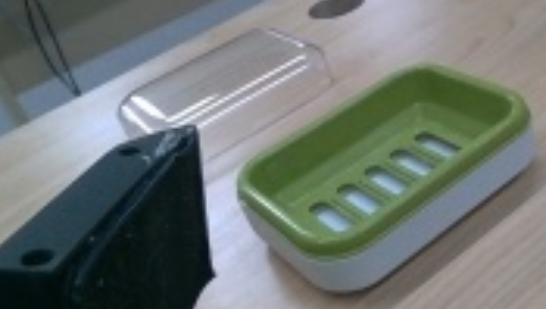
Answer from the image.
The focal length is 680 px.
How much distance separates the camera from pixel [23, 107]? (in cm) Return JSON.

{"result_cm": 163.5}

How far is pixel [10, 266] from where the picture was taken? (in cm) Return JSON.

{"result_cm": 7.3}

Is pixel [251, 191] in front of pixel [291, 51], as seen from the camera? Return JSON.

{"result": true}

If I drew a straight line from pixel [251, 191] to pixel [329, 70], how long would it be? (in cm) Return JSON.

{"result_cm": 17.4}

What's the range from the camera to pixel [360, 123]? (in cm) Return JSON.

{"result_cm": 36.5}

